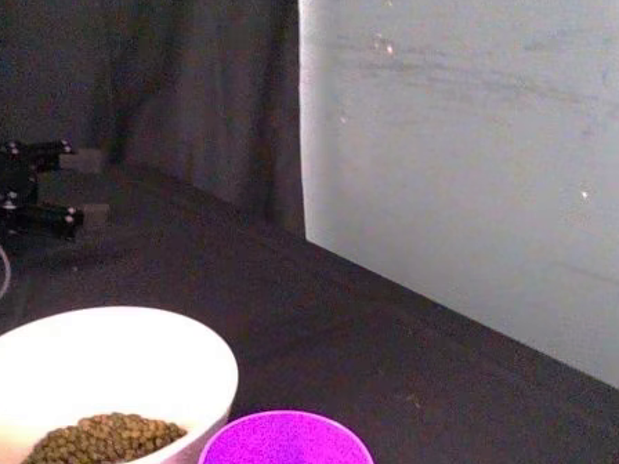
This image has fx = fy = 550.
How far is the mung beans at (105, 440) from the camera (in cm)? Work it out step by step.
Real span ≈ 8.1 cm
Endpoints: (30, 453), (181, 428)
Apparent span = sqrt((181 - 30)^2 + (453 - 428)^2) = 153 px
Distance from the camera = focal length * real span / apparent span = 550 * 8.1 / 153 = 29.1 cm
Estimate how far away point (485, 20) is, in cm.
66.4
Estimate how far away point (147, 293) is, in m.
0.501
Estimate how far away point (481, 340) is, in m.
0.417
